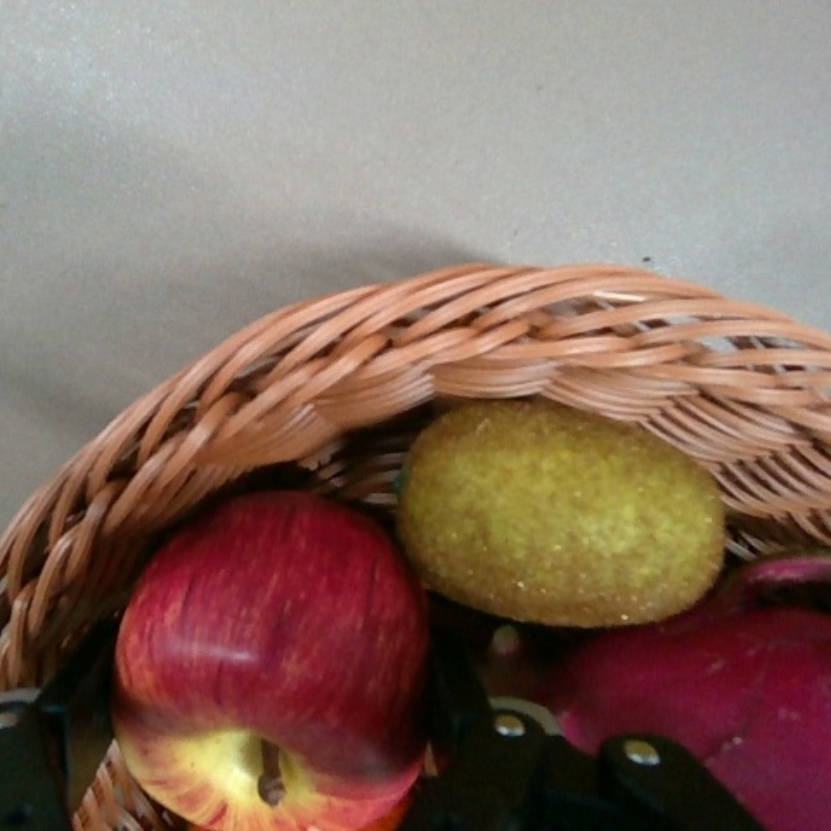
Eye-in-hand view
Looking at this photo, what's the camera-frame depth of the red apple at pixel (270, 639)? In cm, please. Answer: 11.8 cm
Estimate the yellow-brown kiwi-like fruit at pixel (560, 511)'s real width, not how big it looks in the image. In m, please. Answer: 0.045 m
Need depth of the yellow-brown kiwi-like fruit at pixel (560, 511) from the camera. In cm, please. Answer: 12.7 cm
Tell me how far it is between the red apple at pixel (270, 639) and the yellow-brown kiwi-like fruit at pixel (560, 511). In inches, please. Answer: 2.3 in
